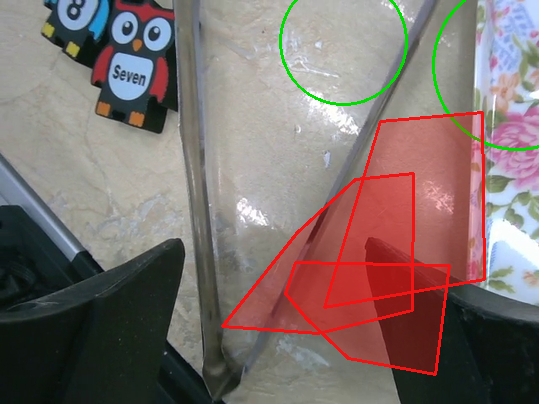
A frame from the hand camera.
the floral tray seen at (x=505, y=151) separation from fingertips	108 millimeters.
